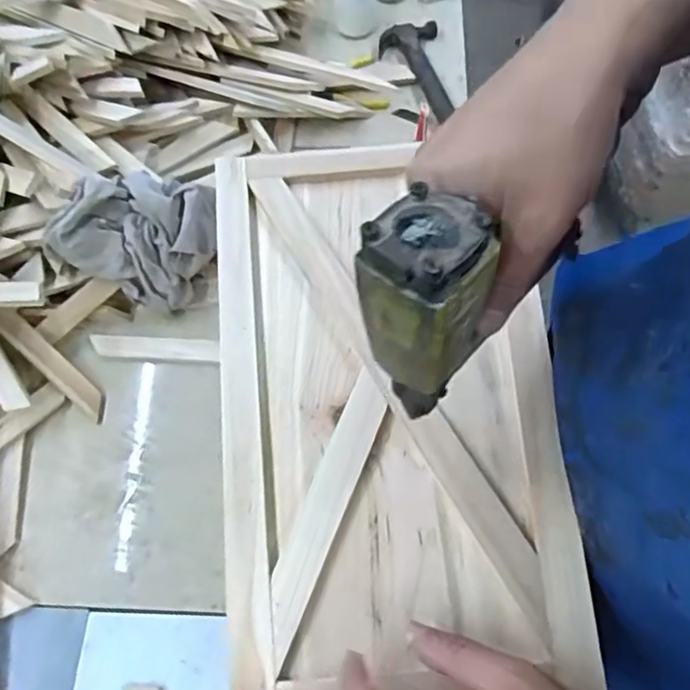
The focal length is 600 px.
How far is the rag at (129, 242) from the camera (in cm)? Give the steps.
Edges: (43, 242), (216, 242)
Physical size ~ 20.0 cm
Size in pixels = 216 - 43 = 173 px
Depth = focal length * physical size / size in pixels = 600 * 20.0 / 173 = 69.4 cm
